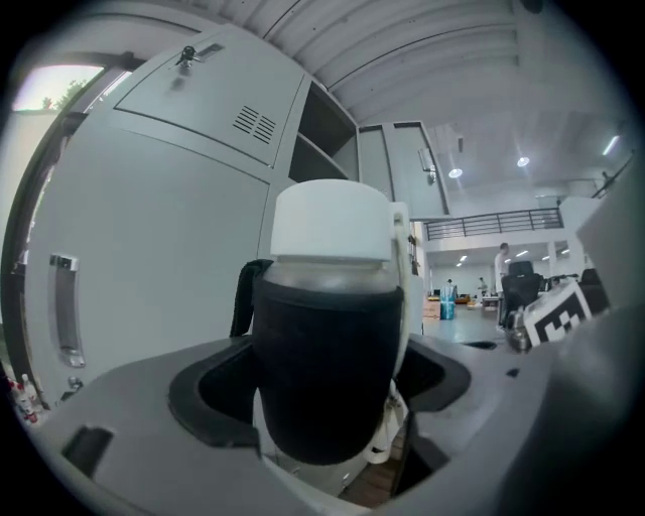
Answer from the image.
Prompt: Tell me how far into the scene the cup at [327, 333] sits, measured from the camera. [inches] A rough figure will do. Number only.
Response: 3

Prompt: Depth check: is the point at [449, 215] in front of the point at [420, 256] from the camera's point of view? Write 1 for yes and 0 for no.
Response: 1

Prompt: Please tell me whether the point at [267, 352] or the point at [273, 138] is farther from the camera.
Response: point at [273, 138]

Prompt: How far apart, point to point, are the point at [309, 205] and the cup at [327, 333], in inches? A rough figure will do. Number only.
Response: 3

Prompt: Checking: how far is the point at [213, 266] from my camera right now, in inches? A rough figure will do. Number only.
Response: 6

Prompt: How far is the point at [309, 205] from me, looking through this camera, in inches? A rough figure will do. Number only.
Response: 3

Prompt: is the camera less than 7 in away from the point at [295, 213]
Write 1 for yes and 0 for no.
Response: 1

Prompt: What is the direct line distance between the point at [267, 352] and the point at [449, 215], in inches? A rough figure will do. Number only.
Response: 19

